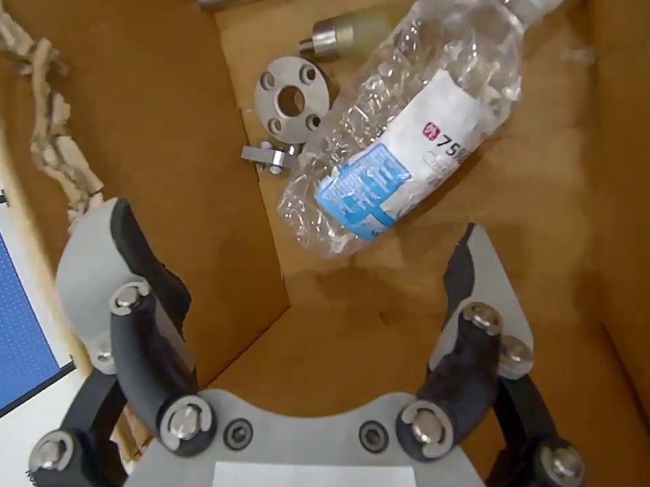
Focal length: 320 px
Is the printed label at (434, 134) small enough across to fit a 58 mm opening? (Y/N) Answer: Y
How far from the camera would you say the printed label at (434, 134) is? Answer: 149 mm
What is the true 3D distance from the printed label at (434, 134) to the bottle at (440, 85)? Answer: 22 mm
